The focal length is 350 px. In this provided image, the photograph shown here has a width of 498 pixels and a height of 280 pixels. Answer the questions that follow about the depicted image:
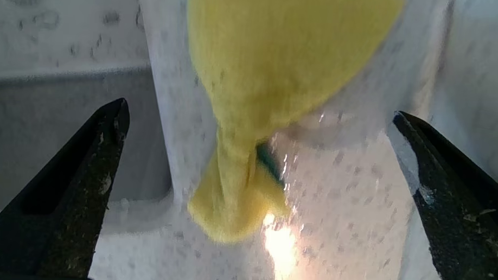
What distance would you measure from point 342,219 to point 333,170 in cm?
2.7

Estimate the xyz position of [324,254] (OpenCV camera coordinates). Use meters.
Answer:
(0.037, 0.056, 0.175)

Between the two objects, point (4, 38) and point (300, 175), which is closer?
point (300, 175)

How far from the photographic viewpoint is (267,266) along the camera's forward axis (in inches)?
6.91

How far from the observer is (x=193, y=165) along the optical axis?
0.150m

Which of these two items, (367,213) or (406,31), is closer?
(406,31)

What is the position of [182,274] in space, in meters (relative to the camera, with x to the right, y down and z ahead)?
(-0.034, 0.067, 0.174)

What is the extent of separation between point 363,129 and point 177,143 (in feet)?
0.251

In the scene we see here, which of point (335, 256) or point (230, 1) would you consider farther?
point (335, 256)

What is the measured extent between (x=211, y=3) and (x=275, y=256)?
0.121 metres

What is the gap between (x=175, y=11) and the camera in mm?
122

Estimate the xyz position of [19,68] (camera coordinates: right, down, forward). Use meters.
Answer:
(-0.224, -0.070, 0.326)

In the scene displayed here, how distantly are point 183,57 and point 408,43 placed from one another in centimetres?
8.4

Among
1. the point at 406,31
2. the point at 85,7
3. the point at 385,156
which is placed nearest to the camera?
the point at 406,31

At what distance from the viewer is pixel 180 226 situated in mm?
164

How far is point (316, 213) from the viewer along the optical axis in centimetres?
16.6

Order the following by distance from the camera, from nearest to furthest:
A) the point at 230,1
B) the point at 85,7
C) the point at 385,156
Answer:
the point at 230,1, the point at 385,156, the point at 85,7

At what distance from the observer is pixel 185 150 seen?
0.147 meters

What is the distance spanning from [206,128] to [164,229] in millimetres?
56

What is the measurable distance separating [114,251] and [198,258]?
0.040 metres

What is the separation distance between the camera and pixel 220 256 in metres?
0.171

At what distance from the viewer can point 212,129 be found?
0.143 meters

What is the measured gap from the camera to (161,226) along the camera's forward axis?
0.535ft
